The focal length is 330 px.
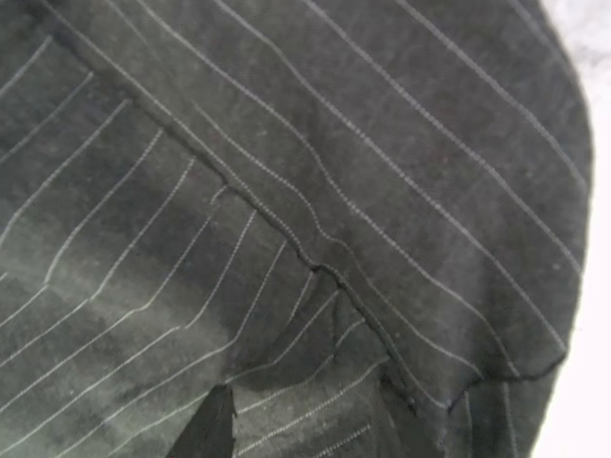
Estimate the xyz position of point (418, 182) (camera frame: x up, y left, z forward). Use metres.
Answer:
(0.012, -0.030, 0.088)

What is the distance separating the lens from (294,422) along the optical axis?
107 mm

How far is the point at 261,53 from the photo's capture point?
79 millimetres

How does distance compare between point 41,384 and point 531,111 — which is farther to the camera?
point 41,384

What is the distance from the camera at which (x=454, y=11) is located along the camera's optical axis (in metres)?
0.078

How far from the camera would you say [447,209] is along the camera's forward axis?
90mm

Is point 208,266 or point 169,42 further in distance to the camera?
point 208,266

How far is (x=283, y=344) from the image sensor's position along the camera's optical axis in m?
0.105

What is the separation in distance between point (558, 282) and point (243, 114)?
0.313 feet

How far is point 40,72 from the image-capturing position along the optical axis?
0.077m

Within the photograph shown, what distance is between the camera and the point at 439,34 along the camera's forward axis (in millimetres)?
79

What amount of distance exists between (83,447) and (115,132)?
3.87 inches

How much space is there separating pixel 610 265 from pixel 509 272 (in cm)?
2.5

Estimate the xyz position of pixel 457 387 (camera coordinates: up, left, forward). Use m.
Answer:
(-0.043, -0.044, 0.098)

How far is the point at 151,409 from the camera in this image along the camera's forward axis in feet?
0.357

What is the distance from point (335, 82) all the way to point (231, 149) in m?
0.033

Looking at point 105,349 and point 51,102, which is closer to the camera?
point 51,102

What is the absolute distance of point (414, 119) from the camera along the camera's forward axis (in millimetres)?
84

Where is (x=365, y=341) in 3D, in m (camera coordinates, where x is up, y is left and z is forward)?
(-0.033, -0.019, 0.104)

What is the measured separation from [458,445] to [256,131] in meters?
0.102

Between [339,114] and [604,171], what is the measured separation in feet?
0.224
